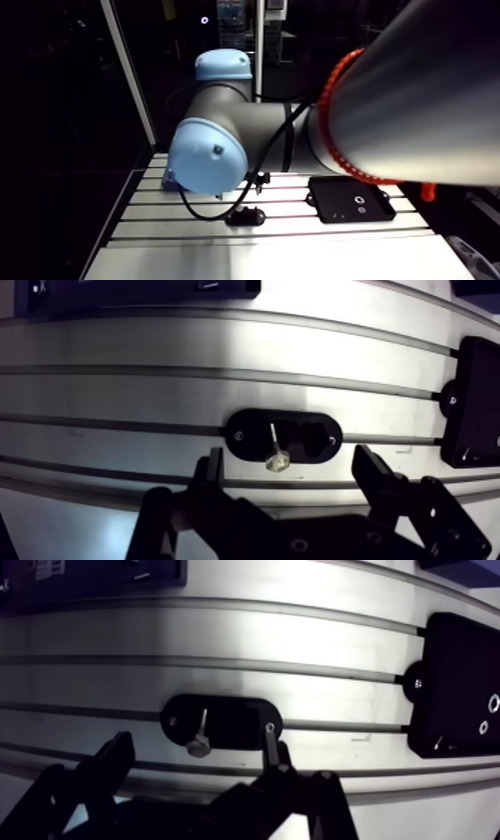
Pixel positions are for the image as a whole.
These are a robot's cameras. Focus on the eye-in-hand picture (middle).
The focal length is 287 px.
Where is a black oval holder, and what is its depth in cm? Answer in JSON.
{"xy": [250, 437], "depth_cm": 23.7}
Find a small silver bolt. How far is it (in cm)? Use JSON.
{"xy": [276, 450], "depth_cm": 20.4}
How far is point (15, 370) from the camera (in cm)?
22.2
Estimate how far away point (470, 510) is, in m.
0.284
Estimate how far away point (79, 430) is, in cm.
23.9
